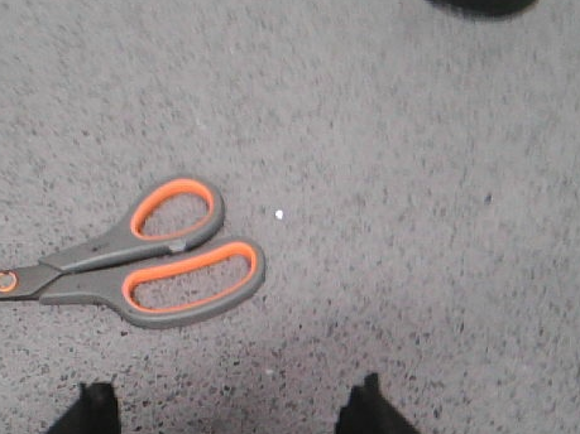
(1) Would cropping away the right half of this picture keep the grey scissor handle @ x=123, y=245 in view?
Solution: yes
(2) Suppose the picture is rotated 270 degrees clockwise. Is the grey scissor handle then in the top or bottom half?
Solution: bottom
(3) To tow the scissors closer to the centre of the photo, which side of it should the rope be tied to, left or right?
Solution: right
